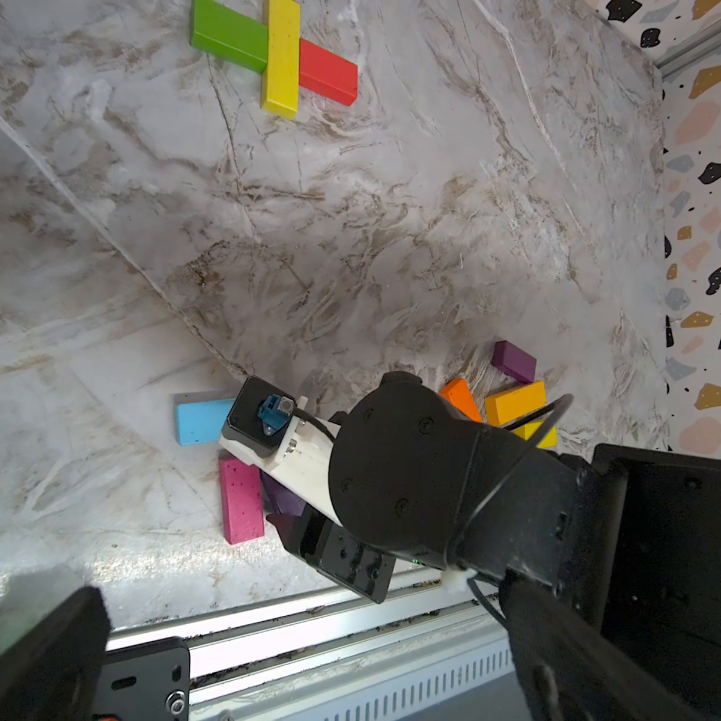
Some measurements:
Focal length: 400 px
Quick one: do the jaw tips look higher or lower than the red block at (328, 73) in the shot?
lower
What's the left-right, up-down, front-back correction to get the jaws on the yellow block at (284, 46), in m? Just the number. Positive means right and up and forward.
[-0.018, 0.164, 0.356]
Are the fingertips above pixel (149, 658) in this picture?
yes
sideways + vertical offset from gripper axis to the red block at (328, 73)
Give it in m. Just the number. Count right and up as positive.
[0.020, 0.148]
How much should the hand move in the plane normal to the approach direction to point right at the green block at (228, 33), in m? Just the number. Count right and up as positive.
[-0.061, 0.167]
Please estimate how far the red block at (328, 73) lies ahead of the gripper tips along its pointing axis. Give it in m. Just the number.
0.369
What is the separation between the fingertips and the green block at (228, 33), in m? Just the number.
0.376
